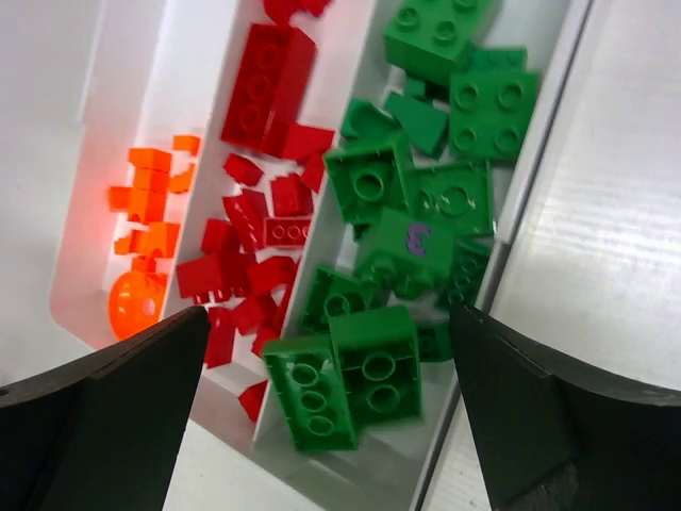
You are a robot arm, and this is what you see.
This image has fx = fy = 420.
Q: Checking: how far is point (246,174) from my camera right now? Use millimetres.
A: 231 mm
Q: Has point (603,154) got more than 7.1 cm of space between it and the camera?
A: yes
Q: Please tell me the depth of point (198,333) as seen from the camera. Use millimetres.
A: 138 mm
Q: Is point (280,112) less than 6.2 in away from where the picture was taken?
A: no
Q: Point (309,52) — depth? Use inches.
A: 8.5 in
